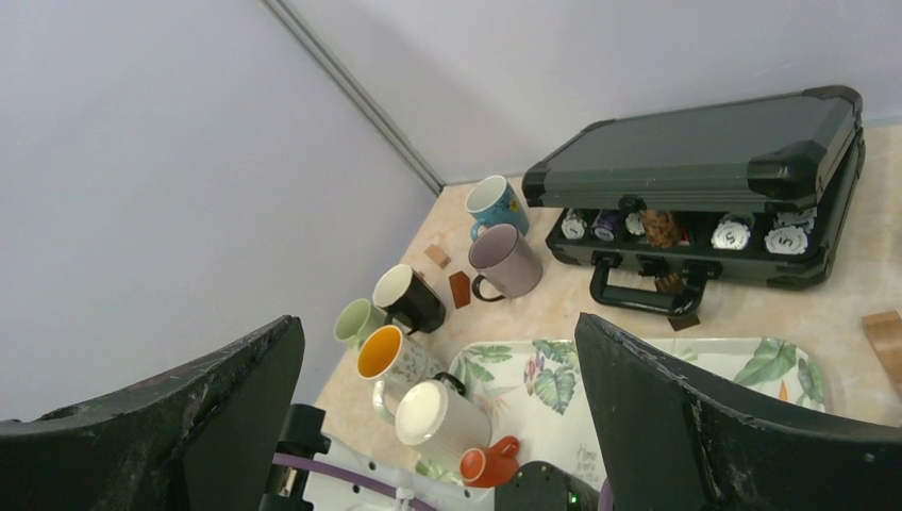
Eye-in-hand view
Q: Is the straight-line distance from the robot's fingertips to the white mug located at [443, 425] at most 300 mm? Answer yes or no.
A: No
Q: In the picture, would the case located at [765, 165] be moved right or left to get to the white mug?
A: Left
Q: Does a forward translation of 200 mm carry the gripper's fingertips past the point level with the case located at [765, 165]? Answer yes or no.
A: No
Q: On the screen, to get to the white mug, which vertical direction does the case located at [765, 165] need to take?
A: Down
